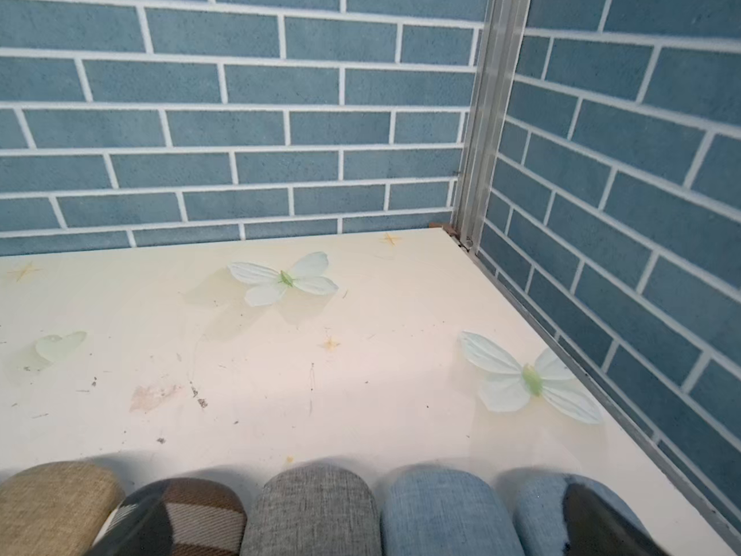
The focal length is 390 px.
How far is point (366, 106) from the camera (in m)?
0.438
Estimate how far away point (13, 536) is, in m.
0.164
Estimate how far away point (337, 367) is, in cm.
30.7
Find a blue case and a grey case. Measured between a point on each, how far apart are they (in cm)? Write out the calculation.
Blue case: pixel (453, 544), depth ≈ 17.2 cm
Grey case: pixel (312, 539), depth ≈ 17.1 cm
Difference across the image ≈ 6.3 cm
Depth difference = 17.2 - 17.1 = 0.1 cm
Straight-line distance = √(difference across the image² + depth difference²) = √(6.3² + 0.1²) = 6.3 cm
